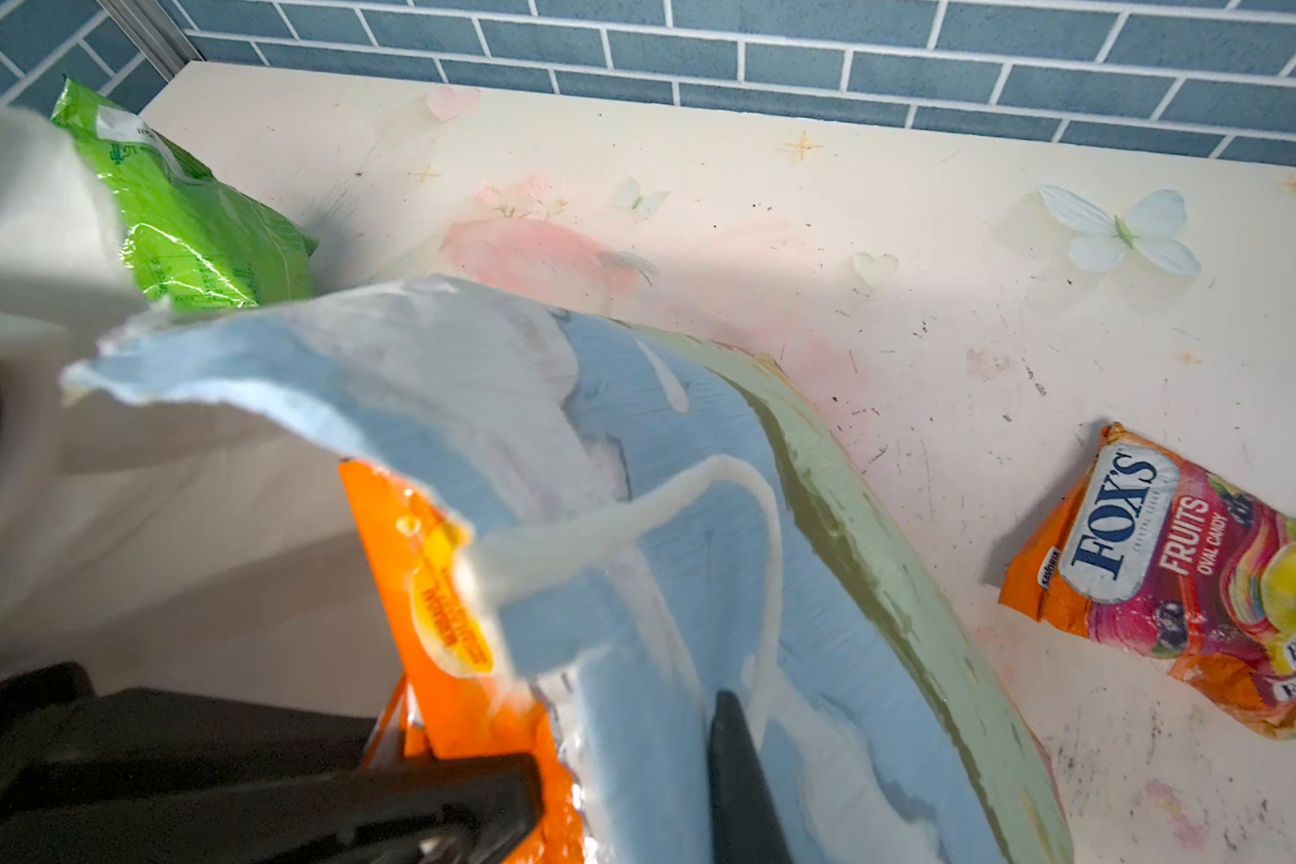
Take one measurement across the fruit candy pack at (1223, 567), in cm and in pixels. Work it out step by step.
Real size ≈ 9.5 cm
Edges: (1181, 680), (1251, 495)
Size in pixels = √((1251 - 1181)² + (680 - 495)²) = 198 px
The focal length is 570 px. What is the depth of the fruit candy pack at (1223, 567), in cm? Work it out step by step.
Distance = focal length × real size / size in pixels = 570 × 9.5 / 198 = 27.3 cm
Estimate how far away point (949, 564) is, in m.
0.326
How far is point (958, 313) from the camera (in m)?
0.404
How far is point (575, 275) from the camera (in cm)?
43.9
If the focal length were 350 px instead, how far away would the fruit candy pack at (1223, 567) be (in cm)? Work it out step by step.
Distance = focal length × real size / size in pixels = 350 × 9.5 / 198 = 16.8 cm
